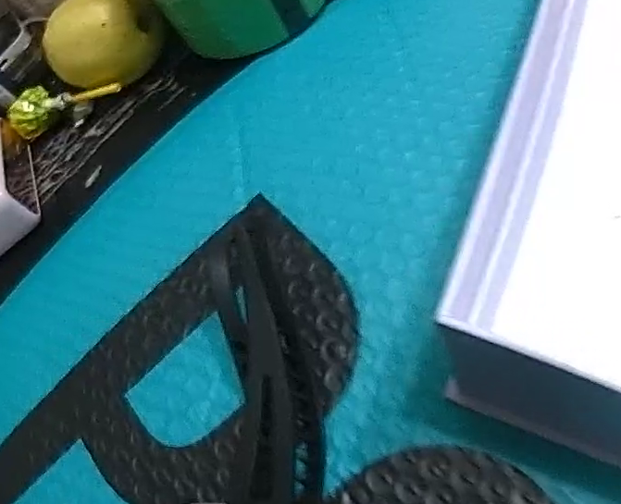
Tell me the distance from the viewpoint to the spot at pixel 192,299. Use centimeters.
approx. 19.1 cm
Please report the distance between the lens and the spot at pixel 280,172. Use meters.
approx. 0.203 m
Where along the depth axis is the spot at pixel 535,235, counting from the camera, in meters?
approx. 0.158 m
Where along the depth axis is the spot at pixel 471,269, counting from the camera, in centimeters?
approx. 10.7 cm
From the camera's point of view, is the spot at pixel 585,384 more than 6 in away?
no
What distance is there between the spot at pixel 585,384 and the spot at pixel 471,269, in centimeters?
approx. 3.1 cm
